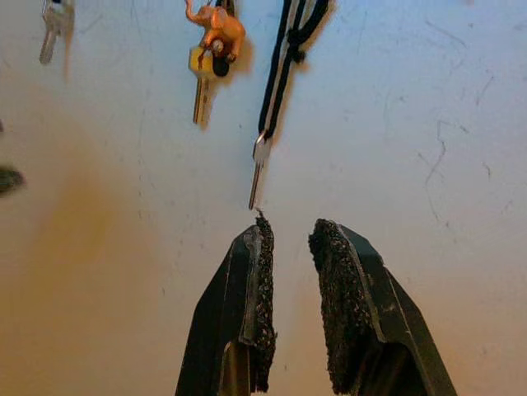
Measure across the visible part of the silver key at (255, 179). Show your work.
Real size ≈ 4.4 cm
Edges: (250, 209), (264, 138)
Size in pixels = sqrt((264 - 250)^2 + (209 - 138)^2) = 72 px
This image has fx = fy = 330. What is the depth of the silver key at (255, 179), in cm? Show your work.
Distance = focal length * real size / size in pixels = 330 * 4.4 / 72 = 20.2 cm
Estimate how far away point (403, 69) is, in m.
0.161
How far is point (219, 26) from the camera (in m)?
0.169
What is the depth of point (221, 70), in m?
0.185
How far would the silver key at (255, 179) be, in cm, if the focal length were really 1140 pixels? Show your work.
Distance = focal length * real size / size in pixels = 1140 * 4.4 / 72 = 69.7 cm
